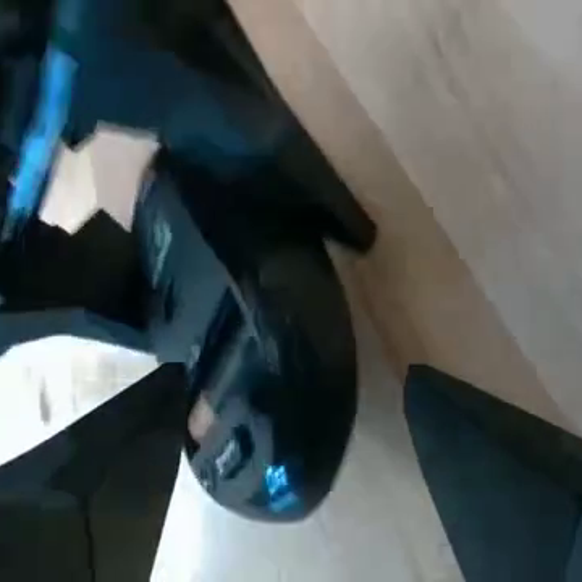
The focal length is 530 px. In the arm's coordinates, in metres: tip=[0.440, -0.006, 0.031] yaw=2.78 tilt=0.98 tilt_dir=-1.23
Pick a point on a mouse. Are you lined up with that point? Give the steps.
Mouse: pixel (261, 388)
Going straight down, the gripper lands at: (304, 387)
Offset right in the picture ≈ 0.004 m
Offset up in the picture ≈ -0.003 m
Picture right, in the arm's axes = (cos(yaw), sin(yaw)) = (cos(2.78), sin(2.78)) = (-0.935, 0.354)
Picture up, in the arm's axes = (-sin(yaw), cos(yaw)) = (-0.354, -0.935)
Move = offset right × picture right + offset up × picture up = 0.004 × (-0.935, 0.354) + (-0.003) × (-0.354, -0.935) = (-0.003, 0.004) m
Target = tip + move = (0.440, -0.006) + (-0.003, 0.004) = (0.437, -0.002) m
Distance to move = √((-0.003)² + 0.004²) = 0.005 m
Lined up (within 0.02 m)? 0.005 < 0.02, so yes
